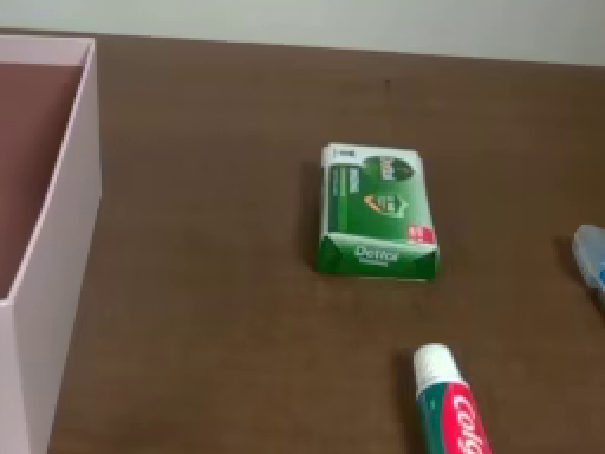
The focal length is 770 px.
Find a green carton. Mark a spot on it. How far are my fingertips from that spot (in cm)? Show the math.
Where the fingertips would meet: pixel (237, 409), depth ≈ 9.5 cm
Green carton: pixel (374, 213), depth ≈ 38.0 cm
Ahead = object depth - fingertip depth = 38.0 - 9.5 = 28.5 cm
Right of the fingertips ≈ 6.7 cm
Down from the fingertips ≈ 0.8 cm
Total distance = √(ahead² + right² + down²) = √(28.5² + 6.7² + 0.8²) = 29.3 cm
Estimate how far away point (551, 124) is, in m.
0.537
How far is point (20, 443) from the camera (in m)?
0.245
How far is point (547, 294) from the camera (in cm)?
37.4
